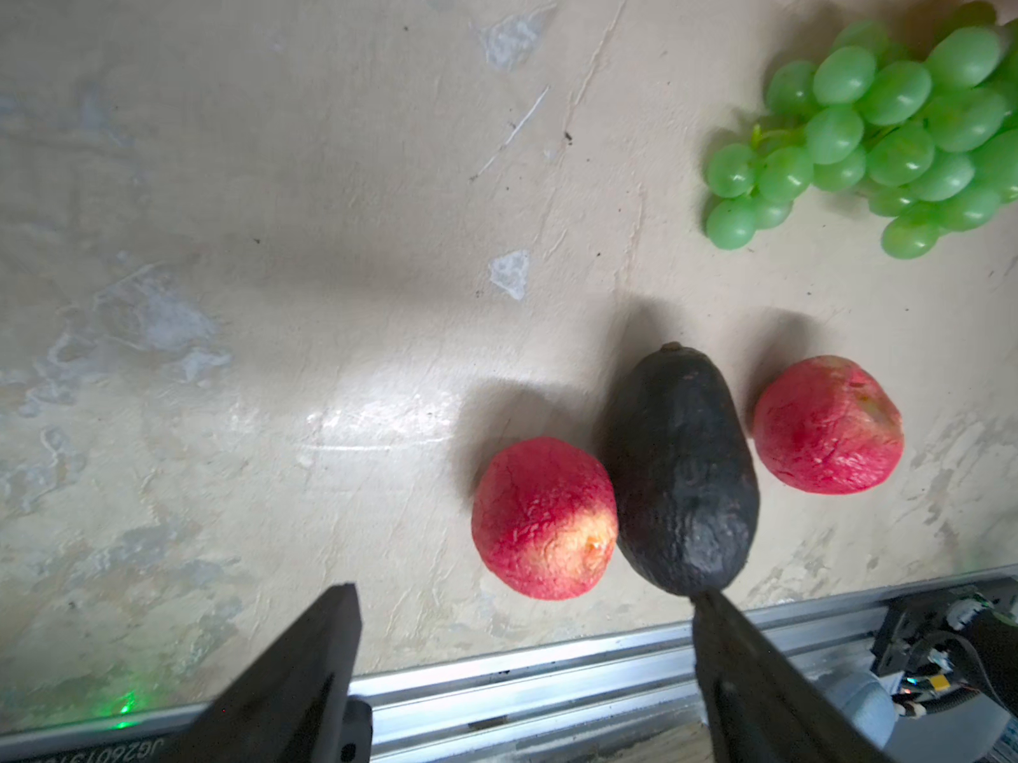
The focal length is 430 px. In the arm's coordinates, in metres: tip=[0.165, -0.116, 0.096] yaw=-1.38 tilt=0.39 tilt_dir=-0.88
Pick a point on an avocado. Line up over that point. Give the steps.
Avocado: pixel (675, 454)
Spot straight below the gripper: (447, 445)
Offset right in the picture ~ 0.073 m
Offset up in the picture ~ 0.005 m, after correcting for the viewing angle (in raw pixels, the point is below the landing spot)
Picture right, in the arm's axes = (cos(yaw), sin(yaw)) = (cos(-1.38), sin(-1.38)) = (0.190, -0.982)
Picture up, in the arm's axes = (-sin(yaw), cos(yaw)) = (0.982, 0.190)
Move = offset right * picture right + offset up * picture up = 0.073 * (0.190, -0.982) + 0.005 * (0.982, 0.190) = (0.019, -0.071) m
New position = tip + move = (0.165, -0.116) + (0.019, -0.071) = (0.184, -0.187) m
Distance to move = sqrt(0.019**2 + (-0.071)**2) = 0.073 m
Already lined up (within 0.02 m)? 0.073 >= 0.02, so no
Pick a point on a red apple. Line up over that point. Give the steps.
Red apple: pixel (828, 419)
Spot straight below the gripper: (447, 445)
Offset right in the picture ~ 0.155 m
Offset up in the picture ~ 0.005 m
Picture right, in the arm's axes = (cos(yaw), sin(yaw)) = (cos(-1.38), sin(-1.38)) = (0.190, -0.982)
Picture up, in the arm's axes = (-sin(yaw), cos(yaw)) = (0.982, 0.190)
Move = offset right * picture right + offset up * picture up = 0.155 * (0.190, -0.982) + 0.005 * (0.982, 0.190) = (0.034, -0.151) m
New position = tip + move = (0.165, -0.116) + (0.034, -0.151) = (0.199, -0.267) m
Distance to move = sqrt(0.034**2 + (-0.151)**2) = 0.155 m
Already lined up (within 0.02 m)? 0.155 >= 0.02, so no
